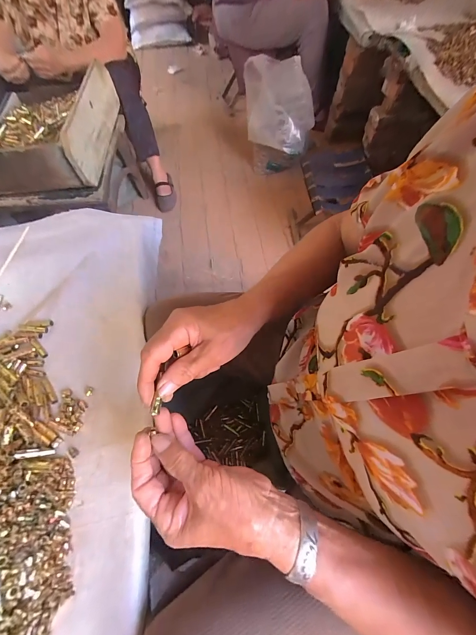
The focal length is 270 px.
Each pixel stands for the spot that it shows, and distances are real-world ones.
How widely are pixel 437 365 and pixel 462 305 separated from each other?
1.54 inches

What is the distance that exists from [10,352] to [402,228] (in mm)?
516

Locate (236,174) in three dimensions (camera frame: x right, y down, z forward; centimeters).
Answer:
(-0.8, -76.5, 145.0)

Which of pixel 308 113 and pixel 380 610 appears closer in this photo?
pixel 380 610

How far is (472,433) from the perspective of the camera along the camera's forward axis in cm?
15.7

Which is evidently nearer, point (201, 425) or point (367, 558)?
point (367, 558)

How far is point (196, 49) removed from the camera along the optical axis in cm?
203.7

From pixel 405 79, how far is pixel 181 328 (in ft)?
4.652

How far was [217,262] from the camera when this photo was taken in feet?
3.918

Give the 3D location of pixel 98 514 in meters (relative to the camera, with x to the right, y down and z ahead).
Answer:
(-0.161, 0.227, 0.314)

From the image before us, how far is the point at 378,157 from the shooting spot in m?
1.290

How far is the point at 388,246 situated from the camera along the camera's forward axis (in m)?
0.220

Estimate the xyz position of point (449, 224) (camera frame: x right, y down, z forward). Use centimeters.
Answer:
(14.5, -6.4, 18.5)

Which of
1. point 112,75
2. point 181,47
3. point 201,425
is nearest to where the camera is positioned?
point 201,425

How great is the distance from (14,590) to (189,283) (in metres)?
0.911

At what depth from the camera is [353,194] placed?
1.022m

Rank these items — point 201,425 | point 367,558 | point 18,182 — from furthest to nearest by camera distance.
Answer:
point 18,182
point 201,425
point 367,558

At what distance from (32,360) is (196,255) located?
3.033 feet

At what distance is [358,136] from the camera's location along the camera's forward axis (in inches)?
62.90

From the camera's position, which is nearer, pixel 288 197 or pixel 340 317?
pixel 340 317

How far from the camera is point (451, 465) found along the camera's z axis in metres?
0.163

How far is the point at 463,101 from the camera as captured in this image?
0.686 feet

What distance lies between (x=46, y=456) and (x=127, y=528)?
135mm
